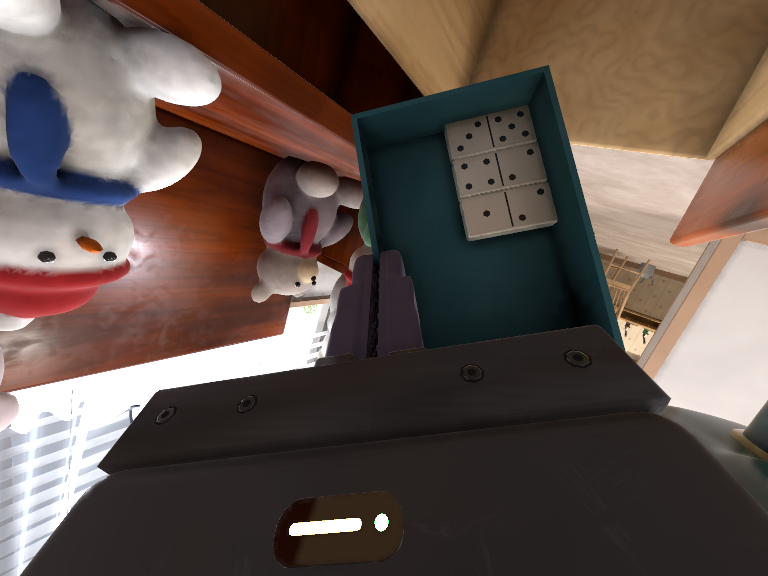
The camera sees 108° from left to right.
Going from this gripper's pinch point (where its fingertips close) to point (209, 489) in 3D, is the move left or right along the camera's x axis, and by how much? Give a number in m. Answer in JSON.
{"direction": "left", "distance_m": 0.029}

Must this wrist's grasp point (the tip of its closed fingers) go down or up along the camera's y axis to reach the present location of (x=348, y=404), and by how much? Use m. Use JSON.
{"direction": "down", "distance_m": 0.035}

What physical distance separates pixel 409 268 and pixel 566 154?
0.095 meters

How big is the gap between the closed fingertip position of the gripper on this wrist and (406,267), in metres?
0.022

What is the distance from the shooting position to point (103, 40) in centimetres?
11.1

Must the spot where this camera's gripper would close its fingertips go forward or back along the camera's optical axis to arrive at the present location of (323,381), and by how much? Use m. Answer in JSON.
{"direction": "back", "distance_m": 0.088}

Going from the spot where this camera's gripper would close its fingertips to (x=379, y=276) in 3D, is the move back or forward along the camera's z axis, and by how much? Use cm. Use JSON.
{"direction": "back", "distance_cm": 2.6}

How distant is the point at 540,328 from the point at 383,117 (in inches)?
5.69

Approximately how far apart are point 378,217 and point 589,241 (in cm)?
11.0

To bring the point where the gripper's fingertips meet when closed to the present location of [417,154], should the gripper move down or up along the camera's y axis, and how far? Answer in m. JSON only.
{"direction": "up", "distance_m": 0.073}

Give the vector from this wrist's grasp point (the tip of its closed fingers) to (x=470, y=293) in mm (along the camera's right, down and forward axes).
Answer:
(52, 14, 9)

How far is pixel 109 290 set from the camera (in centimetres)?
40.8

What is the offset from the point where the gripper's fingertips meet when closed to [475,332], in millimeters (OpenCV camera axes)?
(54, 36, 6)

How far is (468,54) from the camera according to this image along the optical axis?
0.390m

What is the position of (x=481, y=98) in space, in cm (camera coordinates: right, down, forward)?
(5.3, -10.2, 15.1)

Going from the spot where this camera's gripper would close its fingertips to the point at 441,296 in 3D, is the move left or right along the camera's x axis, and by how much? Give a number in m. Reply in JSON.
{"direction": "right", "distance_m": 0.035}

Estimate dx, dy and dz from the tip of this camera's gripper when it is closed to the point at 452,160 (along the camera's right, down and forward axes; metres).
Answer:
(0.042, -0.064, 0.011)

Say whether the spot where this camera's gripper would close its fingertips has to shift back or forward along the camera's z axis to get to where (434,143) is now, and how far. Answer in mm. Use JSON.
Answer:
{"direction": "forward", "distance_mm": 21}

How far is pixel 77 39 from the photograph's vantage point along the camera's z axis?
0.343ft

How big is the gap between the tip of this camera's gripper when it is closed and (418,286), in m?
0.027
